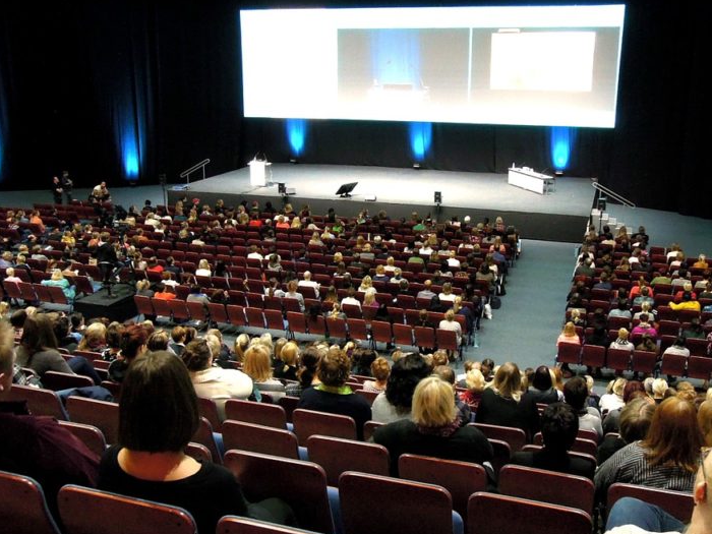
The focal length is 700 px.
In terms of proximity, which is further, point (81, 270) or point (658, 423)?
point (81, 270)

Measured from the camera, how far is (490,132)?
2226cm

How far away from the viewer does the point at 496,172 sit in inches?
888

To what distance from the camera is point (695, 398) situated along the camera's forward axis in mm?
5083

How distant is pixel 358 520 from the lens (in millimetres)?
3017

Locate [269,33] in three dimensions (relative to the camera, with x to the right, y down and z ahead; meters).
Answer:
(-2.72, -7.35, 21.90)

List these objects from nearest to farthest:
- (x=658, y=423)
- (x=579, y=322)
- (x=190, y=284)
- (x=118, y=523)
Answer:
(x=118, y=523) < (x=658, y=423) < (x=579, y=322) < (x=190, y=284)

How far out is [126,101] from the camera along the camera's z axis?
75.0 feet

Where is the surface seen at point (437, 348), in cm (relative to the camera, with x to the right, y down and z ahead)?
(118, 117, 1000)

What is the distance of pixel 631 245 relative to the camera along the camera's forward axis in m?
14.0

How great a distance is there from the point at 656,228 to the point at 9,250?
15.1m

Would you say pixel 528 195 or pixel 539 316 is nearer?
pixel 539 316

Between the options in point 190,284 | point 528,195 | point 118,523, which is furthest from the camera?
point 528,195

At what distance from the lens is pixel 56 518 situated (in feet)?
8.45

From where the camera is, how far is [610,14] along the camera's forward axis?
1826 cm

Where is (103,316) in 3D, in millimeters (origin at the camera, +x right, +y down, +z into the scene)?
(-3859, 761, 10734)

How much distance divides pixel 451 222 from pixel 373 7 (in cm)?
846

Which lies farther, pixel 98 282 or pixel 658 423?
pixel 98 282

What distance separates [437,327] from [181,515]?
817 cm

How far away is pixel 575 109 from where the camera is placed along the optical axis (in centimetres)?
1917

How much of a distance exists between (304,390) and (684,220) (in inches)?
637

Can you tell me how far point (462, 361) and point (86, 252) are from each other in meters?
7.93

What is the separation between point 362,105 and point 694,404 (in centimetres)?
1907
